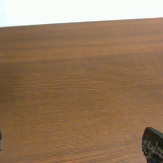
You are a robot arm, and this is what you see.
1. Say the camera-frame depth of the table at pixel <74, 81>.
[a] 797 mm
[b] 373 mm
b
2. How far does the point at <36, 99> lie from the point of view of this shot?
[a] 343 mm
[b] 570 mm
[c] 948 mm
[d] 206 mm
a
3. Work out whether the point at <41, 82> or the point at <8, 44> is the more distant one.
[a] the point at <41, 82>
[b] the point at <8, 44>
b
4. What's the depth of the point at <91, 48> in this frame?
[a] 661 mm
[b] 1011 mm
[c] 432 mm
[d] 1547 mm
c
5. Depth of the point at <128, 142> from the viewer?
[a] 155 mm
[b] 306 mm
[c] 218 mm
b
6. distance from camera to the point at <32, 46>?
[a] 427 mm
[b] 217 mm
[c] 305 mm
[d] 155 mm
a
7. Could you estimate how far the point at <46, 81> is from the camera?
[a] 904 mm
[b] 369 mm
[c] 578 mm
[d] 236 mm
b
